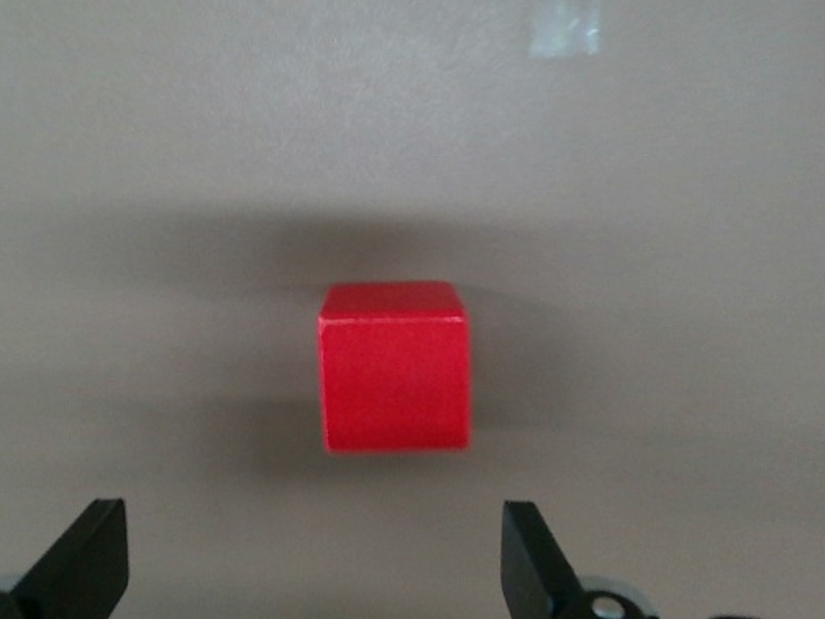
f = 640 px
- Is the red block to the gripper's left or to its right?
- right
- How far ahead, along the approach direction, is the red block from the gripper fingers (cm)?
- 4.4 centimeters
